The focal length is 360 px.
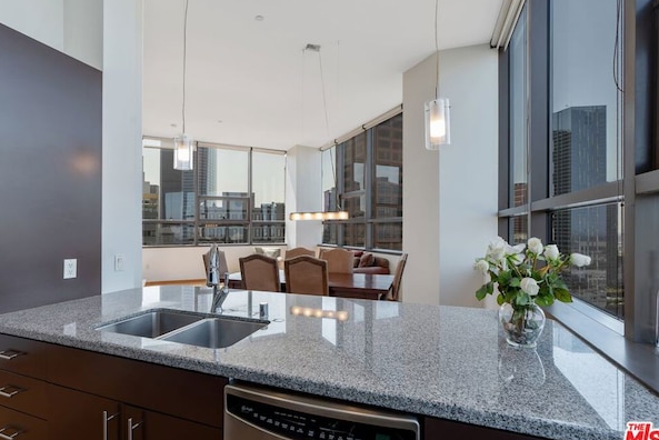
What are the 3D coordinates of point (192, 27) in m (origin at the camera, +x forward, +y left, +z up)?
(3.38, 1.30, 1.83)

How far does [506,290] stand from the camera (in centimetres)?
124

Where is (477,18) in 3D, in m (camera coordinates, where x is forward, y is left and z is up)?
(3.34, -1.36, 1.85)

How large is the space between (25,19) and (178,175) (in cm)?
611

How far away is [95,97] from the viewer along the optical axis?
2.06 metres

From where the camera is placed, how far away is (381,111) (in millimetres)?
5786

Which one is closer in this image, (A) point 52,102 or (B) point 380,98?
(A) point 52,102

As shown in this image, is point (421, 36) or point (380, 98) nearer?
point (421, 36)

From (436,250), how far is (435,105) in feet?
6.70

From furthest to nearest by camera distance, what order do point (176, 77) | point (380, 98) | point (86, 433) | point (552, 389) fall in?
point (380, 98) → point (176, 77) → point (86, 433) → point (552, 389)

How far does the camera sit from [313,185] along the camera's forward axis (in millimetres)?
8415

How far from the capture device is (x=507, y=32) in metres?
3.49

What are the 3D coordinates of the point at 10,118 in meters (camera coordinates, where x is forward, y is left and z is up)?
(1.65, 1.50, 0.48)

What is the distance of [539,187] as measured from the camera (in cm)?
265

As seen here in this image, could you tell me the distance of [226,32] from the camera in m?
3.49

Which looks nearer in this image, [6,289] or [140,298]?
[6,289]

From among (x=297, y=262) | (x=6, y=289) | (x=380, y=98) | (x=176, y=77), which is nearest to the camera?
(x=6, y=289)

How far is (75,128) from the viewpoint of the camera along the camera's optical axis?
1.94 metres

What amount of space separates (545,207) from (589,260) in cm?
142

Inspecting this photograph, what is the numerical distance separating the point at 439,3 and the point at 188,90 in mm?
3405

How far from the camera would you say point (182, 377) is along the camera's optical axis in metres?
1.13

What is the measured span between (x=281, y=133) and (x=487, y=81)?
436 cm

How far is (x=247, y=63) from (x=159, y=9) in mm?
1174
